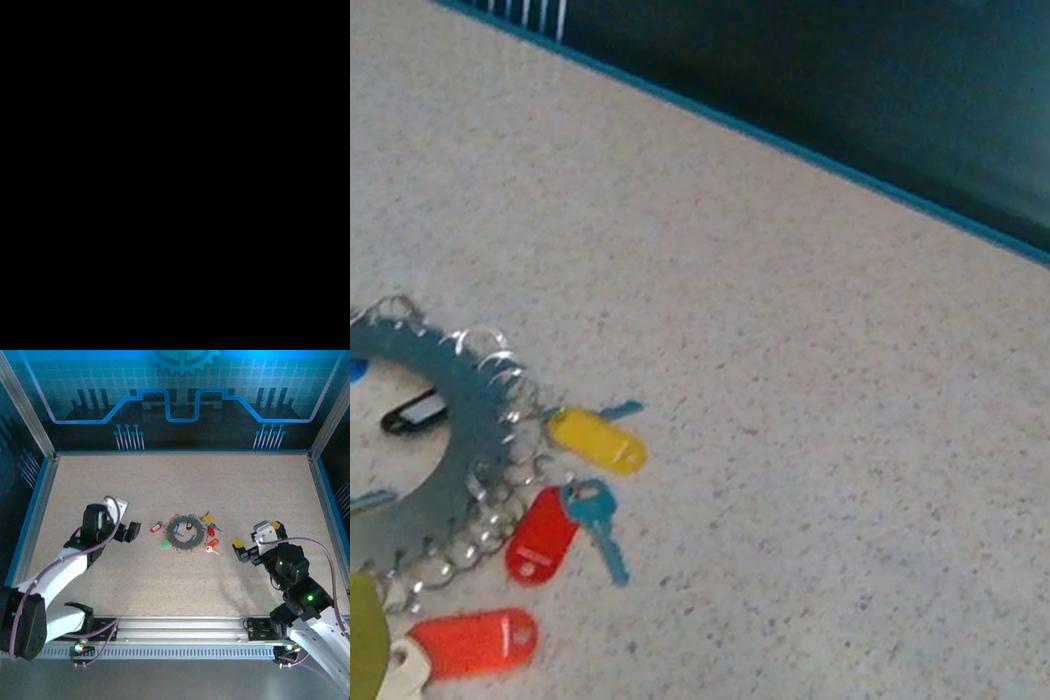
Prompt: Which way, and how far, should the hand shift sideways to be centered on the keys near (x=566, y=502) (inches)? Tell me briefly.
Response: Something like 3.4 inches to the left.

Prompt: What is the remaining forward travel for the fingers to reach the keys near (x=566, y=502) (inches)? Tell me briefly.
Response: Approx. 8.0 inches.

